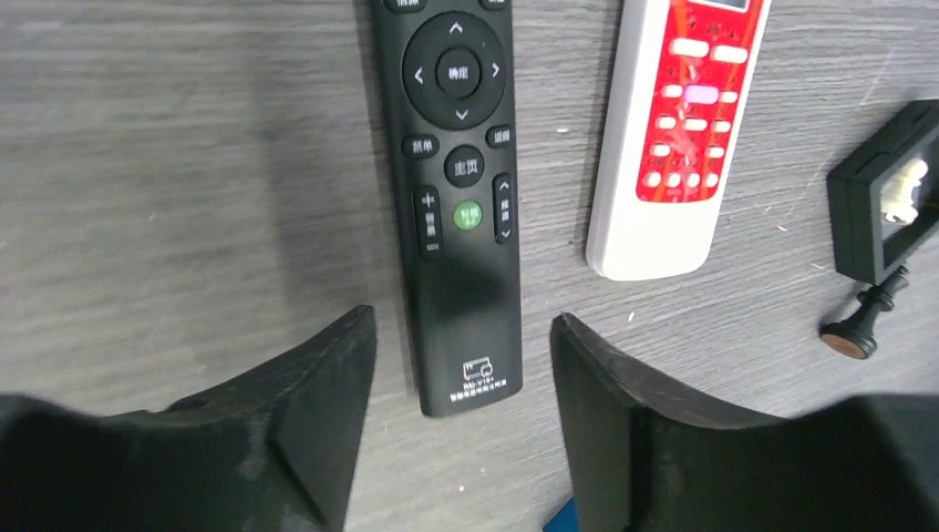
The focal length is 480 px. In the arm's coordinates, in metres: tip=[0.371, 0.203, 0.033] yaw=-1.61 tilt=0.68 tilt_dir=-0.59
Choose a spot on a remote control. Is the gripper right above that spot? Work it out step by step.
Remote control: pixel (441, 39)
Going straight down, the gripper lands at: (455, 314)
Gap right in the picture: about -0.005 m
Gap up in the picture: about 0.080 m
Picture right, in the arm's axes = (cos(yaw), sin(yaw)) = (cos(-1.61), sin(-1.61)) = (-0.039, -0.999)
Picture up, in the arm's axes = (-sin(yaw), cos(yaw)) = (0.999, -0.039)
Move = gap right * picture right + gap up * picture up = -0.005 * (-0.039, -0.999) + 0.080 * (0.999, -0.039) = (0.080, 0.002) m
Target = tip + move = (0.371, 0.203) + (0.080, 0.002) = (0.451, 0.205) m
Length of the move = sqrt(0.080^2 + 0.002^2) = 0.080 m
Lined up (within 0.02 m)? 0.080 >= 0.02, so no
